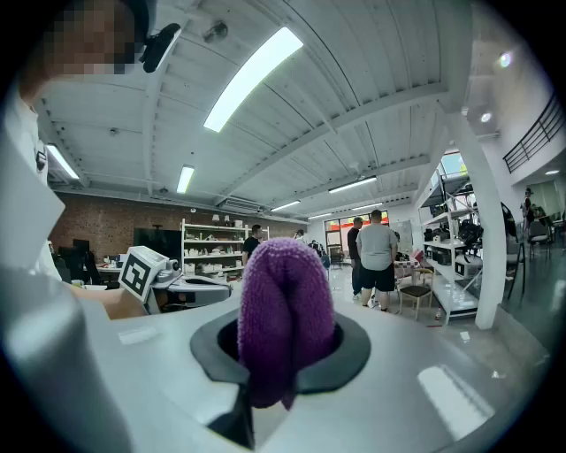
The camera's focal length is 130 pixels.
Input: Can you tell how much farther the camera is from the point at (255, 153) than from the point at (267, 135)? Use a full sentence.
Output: The offset in depth of the point at (255, 153) relative to the point at (267, 135) is 0.4 m.
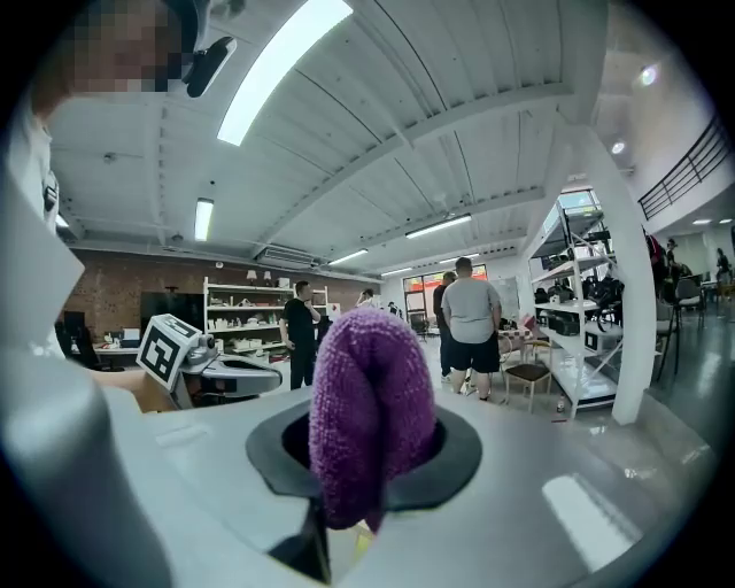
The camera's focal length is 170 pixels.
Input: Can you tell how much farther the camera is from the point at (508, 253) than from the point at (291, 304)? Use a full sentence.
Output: The offset in depth of the point at (508, 253) relative to the point at (291, 304) is 2.5 m.
